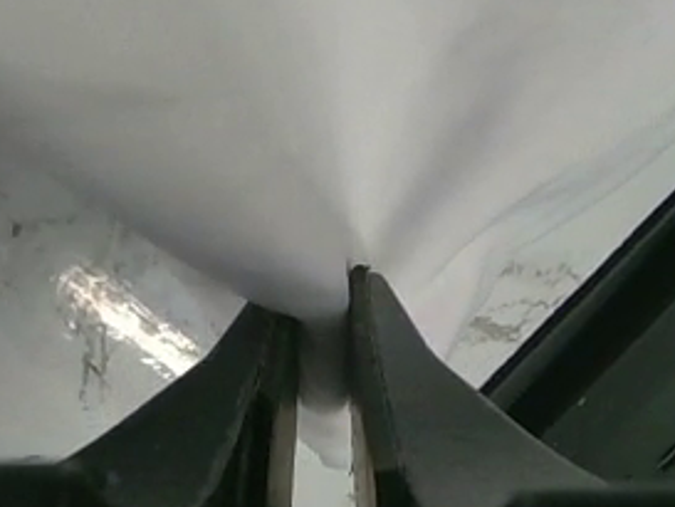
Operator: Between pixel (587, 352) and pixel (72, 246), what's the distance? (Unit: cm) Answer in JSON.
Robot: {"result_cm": 16.2}
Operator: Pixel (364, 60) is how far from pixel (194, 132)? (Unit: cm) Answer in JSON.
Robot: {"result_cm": 3.5}
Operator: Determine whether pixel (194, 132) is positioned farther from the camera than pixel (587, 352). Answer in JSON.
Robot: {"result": false}
